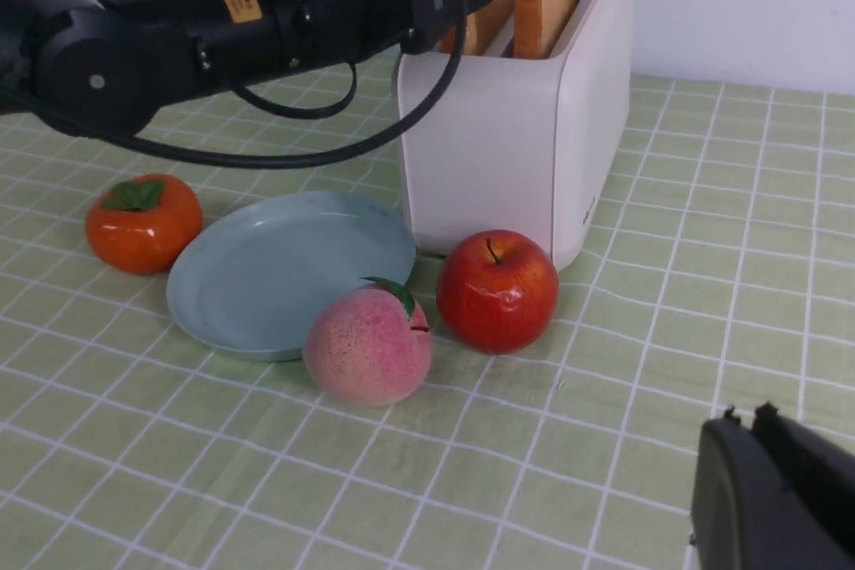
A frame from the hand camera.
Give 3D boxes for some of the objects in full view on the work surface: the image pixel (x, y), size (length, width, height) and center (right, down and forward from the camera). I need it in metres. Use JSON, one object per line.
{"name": "pink peach", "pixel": [365, 349], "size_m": [0.076, 0.046, 0.076], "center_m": [-0.033, 0.050, 0.444]}
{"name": "red apple", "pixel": [497, 291], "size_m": [0.068, 0.061, 0.076], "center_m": [0.047, 0.016, 0.466]}

